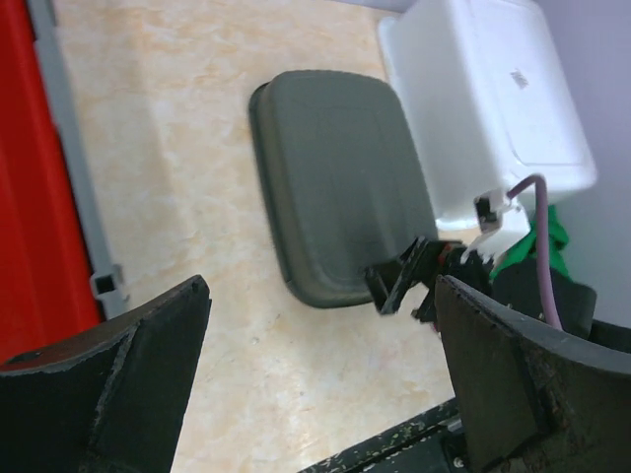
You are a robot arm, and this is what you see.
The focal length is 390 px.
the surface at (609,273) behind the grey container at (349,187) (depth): 18.1 cm.
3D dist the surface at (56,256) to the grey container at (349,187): 34.4 cm.
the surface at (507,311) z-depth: 10.3 cm.
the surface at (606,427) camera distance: 5.9 cm.
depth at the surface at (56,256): 28.1 cm.
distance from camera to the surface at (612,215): 68.6 cm.
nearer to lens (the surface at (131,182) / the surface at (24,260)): The surface at (24,260).
